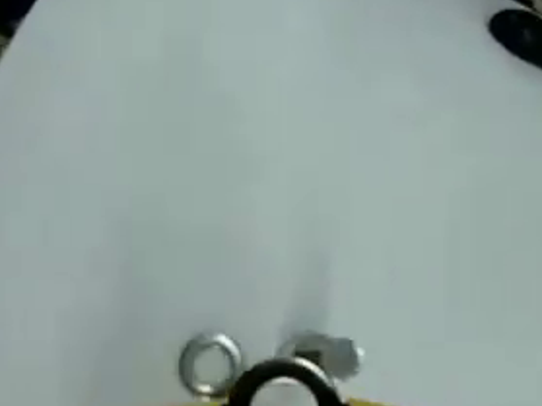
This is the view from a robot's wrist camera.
Q: Which lies at a shorter distance from the camera: the spot at pixel (146, 239) or the spot at pixel (105, 10)?
A: the spot at pixel (146, 239)
Q: Compute the depth of the spot at pixel (224, 323) in camera coordinates.
A: 21.6 centimeters
Q: How far is the spot at pixel (10, 348) away from the spot at pixel (383, 212)?
A: 24.1 centimeters
Q: the depth at the spot at pixel (383, 212)?
A: 25.4 centimeters
Q: Does the gap between the lens and the spot at pixel (10, 348) exceed 10 centimeters?
A: yes
Q: distance camera the spot at pixel (500, 18)
A: 33.6 centimeters
Q: Depth reading at the spot at pixel (160, 387)?
A: 19.8 centimeters
Q: For the log: distance between the spot at pixel (160, 387) and the spot at pixel (105, 10)?
A: 27.6 centimeters
